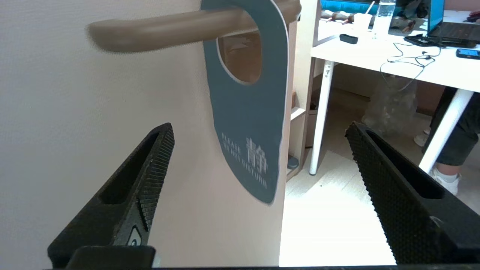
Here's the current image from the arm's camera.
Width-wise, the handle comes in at 1.7 centimetres.
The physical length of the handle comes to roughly 9.1 centimetres.
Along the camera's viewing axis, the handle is 13.0 centimetres out.
